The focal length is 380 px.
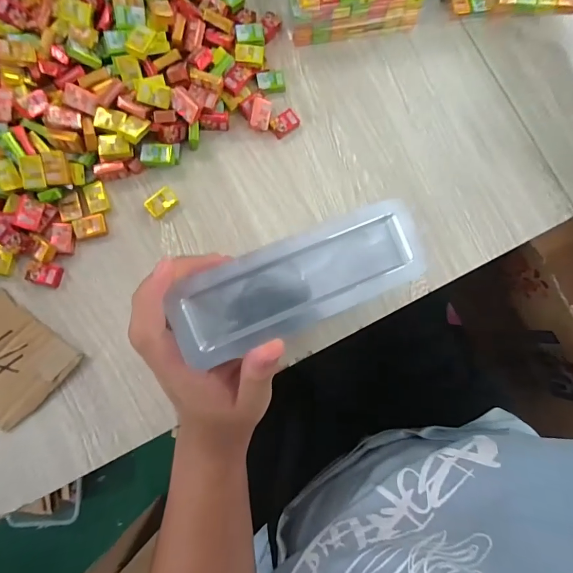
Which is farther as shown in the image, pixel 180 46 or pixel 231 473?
pixel 180 46

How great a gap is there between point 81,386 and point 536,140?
0.471 meters

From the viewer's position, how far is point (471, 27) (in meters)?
0.379

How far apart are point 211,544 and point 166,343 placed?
0.195 meters

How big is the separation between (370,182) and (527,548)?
0.963 ft

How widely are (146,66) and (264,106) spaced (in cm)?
10.9

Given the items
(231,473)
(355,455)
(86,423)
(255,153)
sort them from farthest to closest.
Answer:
(355,455)
(255,153)
(86,423)
(231,473)

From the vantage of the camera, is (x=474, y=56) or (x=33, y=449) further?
(x=474, y=56)

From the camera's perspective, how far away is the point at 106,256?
13.15 inches

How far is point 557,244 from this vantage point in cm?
88.7

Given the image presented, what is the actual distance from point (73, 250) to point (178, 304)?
19.2 centimetres

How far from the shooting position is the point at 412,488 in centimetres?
33.7

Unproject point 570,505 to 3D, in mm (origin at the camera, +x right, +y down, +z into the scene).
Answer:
(185, 143, 247)

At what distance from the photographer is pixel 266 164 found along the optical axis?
0.350m

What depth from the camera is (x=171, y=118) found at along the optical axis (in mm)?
320

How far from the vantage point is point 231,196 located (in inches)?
13.54

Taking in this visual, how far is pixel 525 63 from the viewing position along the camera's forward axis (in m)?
0.376

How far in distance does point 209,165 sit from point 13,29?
21.2cm

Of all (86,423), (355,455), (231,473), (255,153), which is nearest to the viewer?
(231,473)

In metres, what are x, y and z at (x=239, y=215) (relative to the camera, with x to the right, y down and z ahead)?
(-0.042, -0.064, 0.341)

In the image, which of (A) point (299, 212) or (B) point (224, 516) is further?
(A) point (299, 212)

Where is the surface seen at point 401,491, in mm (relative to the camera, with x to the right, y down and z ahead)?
(104, 185, 342)

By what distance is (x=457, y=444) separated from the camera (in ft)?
1.133
